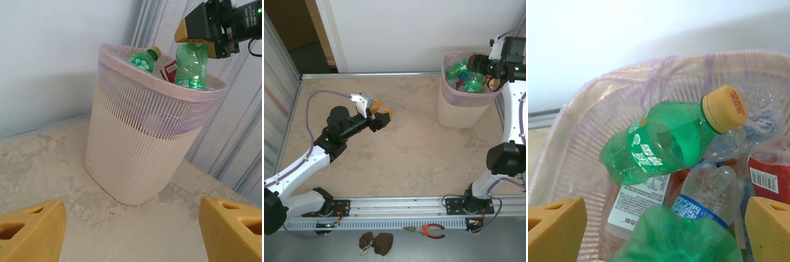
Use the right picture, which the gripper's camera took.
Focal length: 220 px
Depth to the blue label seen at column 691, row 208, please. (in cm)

18.9 cm

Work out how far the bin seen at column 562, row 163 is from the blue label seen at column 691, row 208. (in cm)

12.7 cm

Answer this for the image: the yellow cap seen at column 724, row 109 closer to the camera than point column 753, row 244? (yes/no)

no

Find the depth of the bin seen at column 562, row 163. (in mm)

204 mm

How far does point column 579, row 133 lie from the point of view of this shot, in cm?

22.4 cm

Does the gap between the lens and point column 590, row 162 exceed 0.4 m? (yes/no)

no

